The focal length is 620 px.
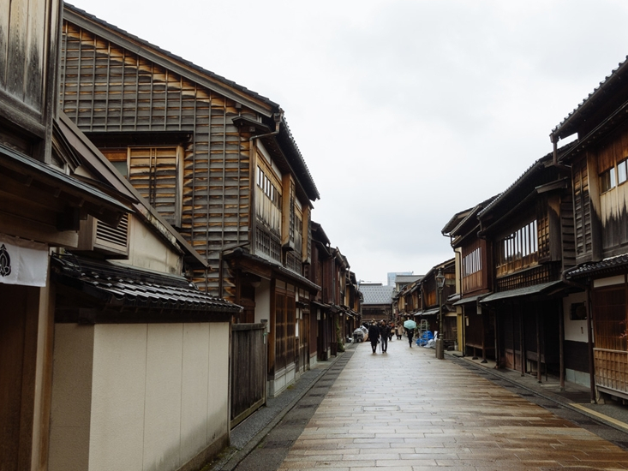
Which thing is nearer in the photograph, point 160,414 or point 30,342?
point 30,342

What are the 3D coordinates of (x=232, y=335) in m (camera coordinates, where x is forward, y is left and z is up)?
(13.91, 1.80, -2.23)

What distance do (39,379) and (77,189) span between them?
2175 millimetres

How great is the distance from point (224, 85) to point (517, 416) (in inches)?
496

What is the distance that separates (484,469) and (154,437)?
549cm

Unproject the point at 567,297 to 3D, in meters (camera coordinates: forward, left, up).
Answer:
(21.51, -9.02, -2.21)

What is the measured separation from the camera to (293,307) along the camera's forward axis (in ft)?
86.6

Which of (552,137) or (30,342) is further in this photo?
(552,137)

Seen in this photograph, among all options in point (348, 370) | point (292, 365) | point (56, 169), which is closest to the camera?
point (56, 169)

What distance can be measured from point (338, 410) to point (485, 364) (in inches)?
715

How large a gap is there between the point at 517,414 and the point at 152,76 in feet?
47.7

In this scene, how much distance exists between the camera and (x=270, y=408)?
1763 centimetres

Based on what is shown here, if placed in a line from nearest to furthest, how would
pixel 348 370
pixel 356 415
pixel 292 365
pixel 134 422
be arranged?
pixel 134 422 < pixel 356 415 < pixel 292 365 < pixel 348 370

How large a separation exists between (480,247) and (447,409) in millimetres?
17719

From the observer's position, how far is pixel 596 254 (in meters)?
17.1

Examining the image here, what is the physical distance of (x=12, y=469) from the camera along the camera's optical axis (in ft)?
21.7

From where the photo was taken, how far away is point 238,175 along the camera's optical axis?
18.6m

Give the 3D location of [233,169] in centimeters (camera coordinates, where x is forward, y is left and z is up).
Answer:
(1870, 240, 199)

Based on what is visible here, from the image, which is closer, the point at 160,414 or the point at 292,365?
the point at 160,414

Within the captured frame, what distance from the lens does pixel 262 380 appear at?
17578 mm

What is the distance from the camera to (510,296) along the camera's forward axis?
23.6 metres

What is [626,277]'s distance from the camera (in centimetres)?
1525

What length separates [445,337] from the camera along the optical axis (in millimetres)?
55044
